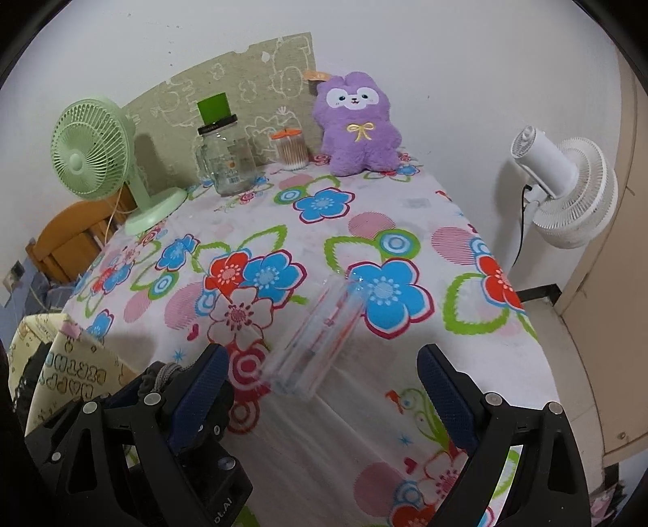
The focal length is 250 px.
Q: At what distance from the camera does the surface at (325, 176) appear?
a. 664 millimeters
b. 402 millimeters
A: b
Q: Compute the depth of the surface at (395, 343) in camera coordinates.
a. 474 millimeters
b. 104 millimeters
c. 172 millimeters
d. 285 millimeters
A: c
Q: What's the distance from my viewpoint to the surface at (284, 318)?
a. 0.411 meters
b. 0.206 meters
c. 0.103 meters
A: b
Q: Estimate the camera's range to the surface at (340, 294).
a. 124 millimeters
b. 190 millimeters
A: b
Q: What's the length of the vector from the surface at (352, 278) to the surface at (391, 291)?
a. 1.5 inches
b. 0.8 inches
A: a
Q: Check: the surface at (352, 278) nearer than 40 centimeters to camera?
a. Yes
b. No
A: a
